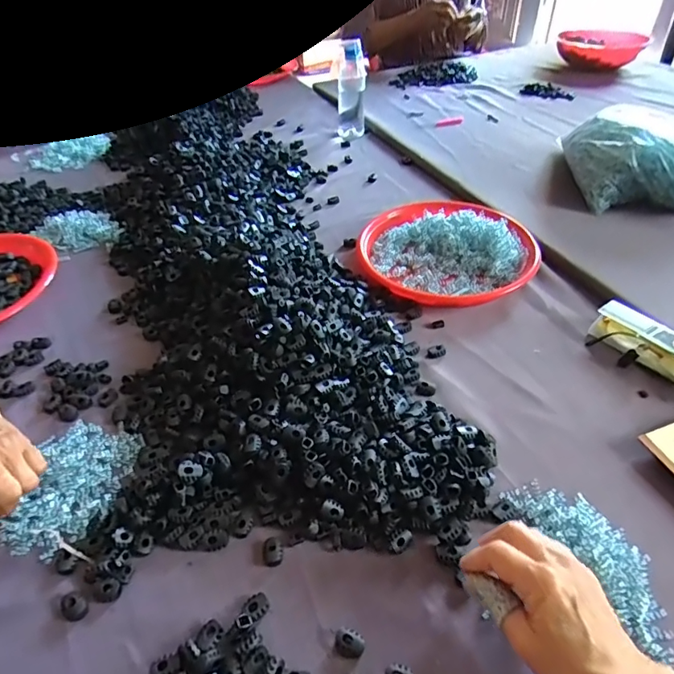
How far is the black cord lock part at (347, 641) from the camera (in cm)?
36.3
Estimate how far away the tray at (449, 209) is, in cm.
70.9
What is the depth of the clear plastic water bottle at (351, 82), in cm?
106.6
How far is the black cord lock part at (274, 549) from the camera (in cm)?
41.5
